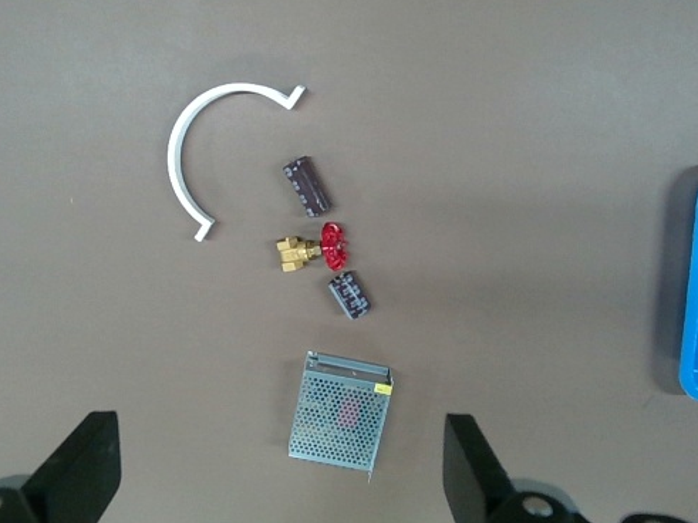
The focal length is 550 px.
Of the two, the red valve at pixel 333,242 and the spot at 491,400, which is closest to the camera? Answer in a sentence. The nearer one is the red valve at pixel 333,242.
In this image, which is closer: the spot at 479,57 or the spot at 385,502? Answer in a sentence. The spot at 479,57 is nearer.
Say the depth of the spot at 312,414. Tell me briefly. Roughly 62.7 cm from the viewpoint.
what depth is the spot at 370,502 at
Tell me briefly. 69.6 cm or so.
